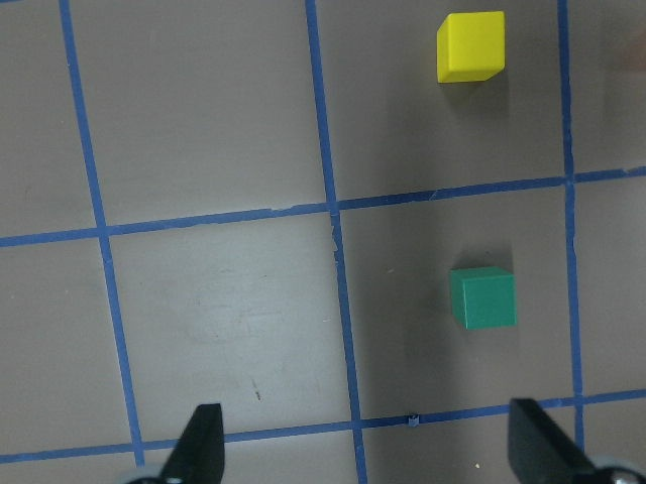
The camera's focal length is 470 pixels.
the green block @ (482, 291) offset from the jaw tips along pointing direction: 0.279m.
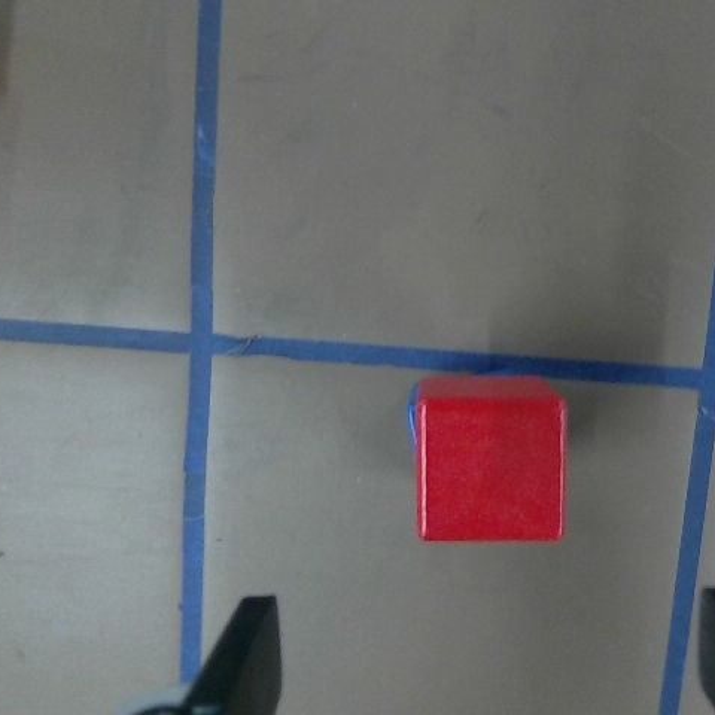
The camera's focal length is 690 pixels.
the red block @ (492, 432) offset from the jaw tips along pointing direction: 0.070m.
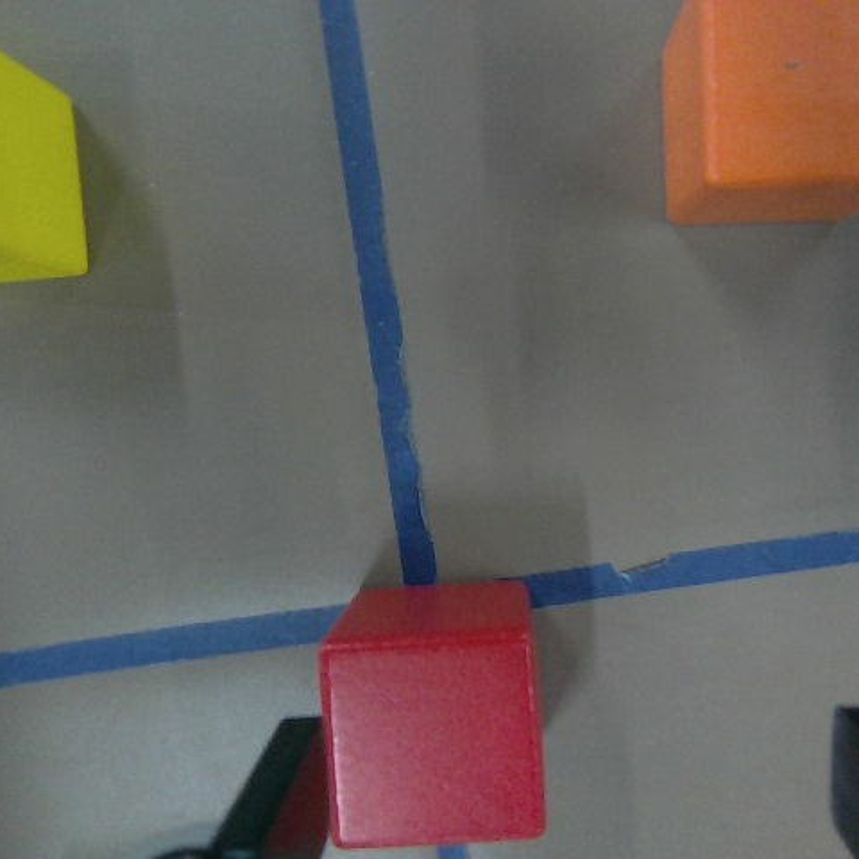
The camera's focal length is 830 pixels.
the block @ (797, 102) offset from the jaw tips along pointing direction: 0.033m.
